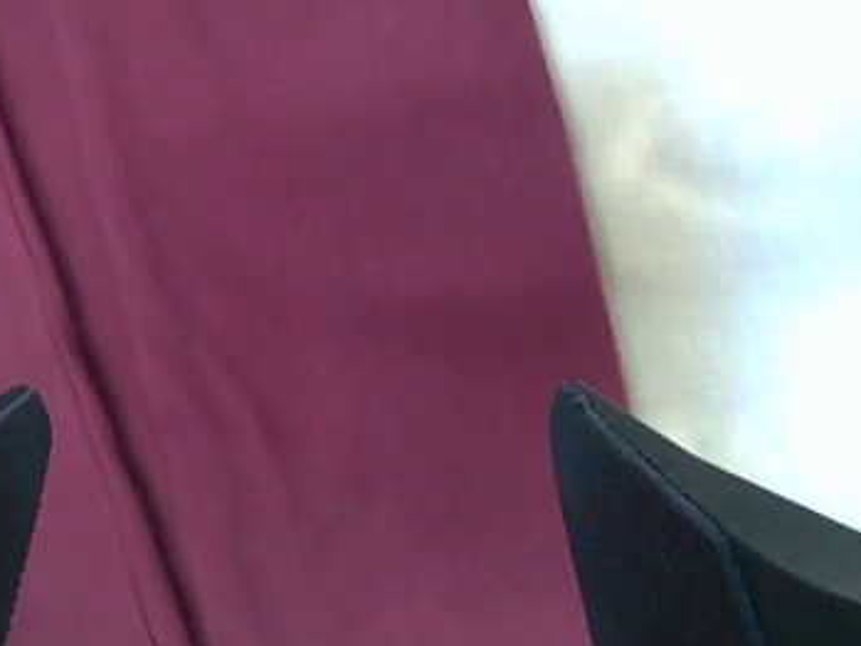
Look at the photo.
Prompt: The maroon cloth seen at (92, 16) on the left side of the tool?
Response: yes

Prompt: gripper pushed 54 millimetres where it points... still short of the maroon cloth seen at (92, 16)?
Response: yes

